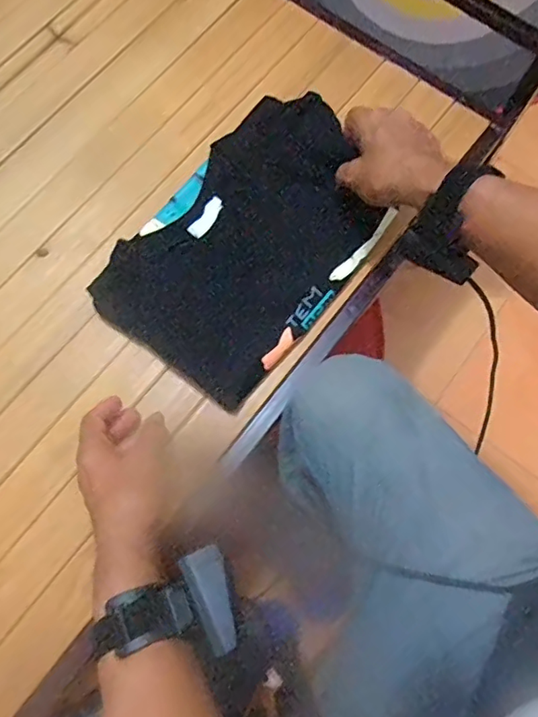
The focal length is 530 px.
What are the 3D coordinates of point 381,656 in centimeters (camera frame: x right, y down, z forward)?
(9.1, 24.1, 43.3)

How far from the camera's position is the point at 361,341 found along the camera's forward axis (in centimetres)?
94.5

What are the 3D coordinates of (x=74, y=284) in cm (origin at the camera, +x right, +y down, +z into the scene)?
(-20.8, -7.9, 57.0)

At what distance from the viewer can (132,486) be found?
405 mm

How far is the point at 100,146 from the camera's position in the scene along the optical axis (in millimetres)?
596

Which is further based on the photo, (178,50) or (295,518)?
(178,50)

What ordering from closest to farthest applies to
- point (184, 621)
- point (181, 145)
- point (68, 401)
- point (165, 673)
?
point (165, 673), point (184, 621), point (68, 401), point (181, 145)

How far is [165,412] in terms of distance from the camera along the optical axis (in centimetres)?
52.4

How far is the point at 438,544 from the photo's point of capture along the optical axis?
0.439 meters

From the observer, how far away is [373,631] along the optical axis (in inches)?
17.42

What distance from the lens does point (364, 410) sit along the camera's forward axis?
46.8 cm

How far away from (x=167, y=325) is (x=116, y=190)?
0.166 meters

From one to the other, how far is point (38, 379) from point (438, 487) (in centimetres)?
40.0

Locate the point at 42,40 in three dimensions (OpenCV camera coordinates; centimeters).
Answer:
(-29.2, -41.0, 68.9)

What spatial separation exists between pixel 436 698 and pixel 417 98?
65.6cm

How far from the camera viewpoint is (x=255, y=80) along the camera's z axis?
629 mm

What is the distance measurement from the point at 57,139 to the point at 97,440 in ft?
1.191

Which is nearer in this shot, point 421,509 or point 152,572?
point 152,572

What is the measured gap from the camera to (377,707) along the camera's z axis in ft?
1.356

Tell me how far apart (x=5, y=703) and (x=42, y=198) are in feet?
1.626

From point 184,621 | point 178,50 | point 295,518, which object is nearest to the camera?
point 184,621

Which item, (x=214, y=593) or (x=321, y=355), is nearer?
(x=214, y=593)

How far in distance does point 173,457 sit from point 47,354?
0.642 feet
